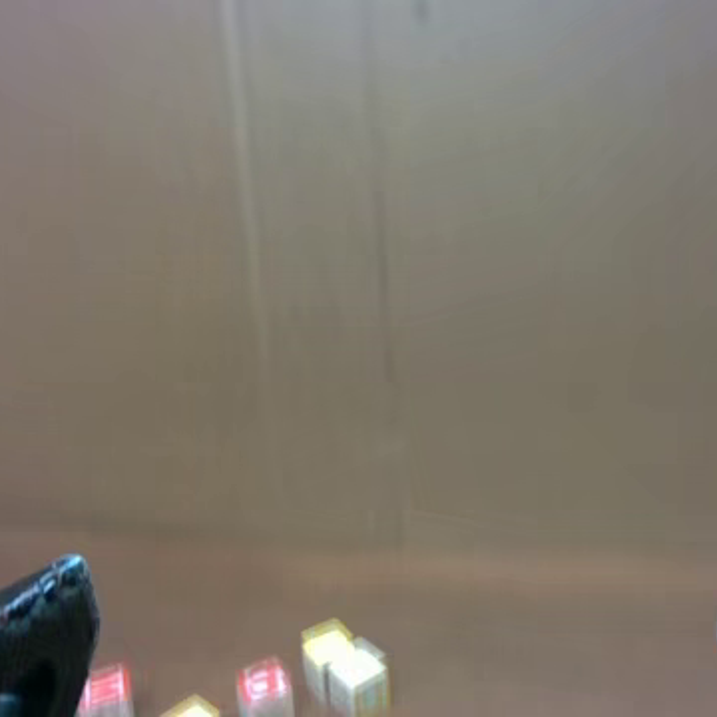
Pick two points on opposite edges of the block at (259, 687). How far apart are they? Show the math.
True size ≈ 3.4 cm
Edges: (238, 687), (289, 687)
Apparent size = 289 − 238 = 51 px
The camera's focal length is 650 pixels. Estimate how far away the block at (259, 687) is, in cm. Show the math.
Depth = focal length × true size ÷ apparent size = 650 × 3.4 ÷ 51 = 43.3 cm
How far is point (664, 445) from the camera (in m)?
0.590
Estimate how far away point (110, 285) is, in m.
0.718
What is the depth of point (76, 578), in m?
0.090
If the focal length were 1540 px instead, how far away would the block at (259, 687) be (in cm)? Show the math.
Depth = focal length × true size ÷ apparent size = 1540 × 3.4 ÷ 51 = 102.7 cm
